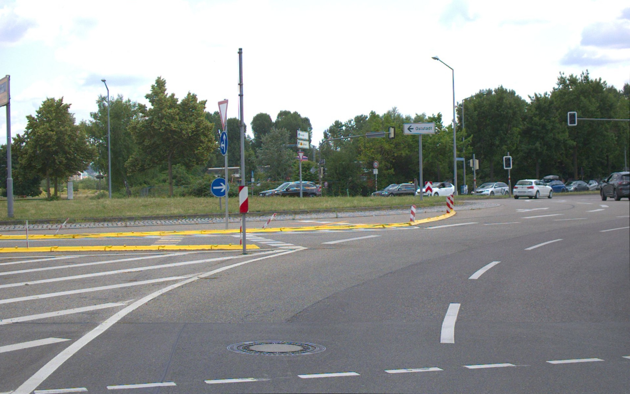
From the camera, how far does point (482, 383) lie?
828 cm

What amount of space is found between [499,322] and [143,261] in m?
8.68

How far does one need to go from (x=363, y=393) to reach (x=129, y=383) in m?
1.68

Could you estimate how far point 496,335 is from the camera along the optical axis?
1069cm

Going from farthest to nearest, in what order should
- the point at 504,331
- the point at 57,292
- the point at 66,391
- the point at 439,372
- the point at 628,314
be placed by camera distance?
the point at 57,292, the point at 628,314, the point at 504,331, the point at 439,372, the point at 66,391

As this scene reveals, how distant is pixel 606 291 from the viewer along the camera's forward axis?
14.6m

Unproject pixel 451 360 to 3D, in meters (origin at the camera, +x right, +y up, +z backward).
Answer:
(1.17, -1.39, -9.43)

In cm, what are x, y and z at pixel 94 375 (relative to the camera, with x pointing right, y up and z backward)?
(-163, -136, -842)

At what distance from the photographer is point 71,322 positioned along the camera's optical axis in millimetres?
11396

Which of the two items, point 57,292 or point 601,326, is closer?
point 601,326

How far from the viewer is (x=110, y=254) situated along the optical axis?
20260 millimetres

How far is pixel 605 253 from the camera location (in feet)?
68.2

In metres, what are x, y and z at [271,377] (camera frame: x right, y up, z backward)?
(-0.30, -1.36, -8.34)

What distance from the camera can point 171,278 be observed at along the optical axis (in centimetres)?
1586

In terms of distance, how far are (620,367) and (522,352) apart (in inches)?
35.8

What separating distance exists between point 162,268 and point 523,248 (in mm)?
7851

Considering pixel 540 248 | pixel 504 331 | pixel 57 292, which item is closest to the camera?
pixel 504 331

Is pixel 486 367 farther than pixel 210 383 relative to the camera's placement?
Yes

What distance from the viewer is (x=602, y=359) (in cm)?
942

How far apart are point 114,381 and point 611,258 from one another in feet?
42.6

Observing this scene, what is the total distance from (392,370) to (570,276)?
8.34 m

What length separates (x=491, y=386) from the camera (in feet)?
26.8
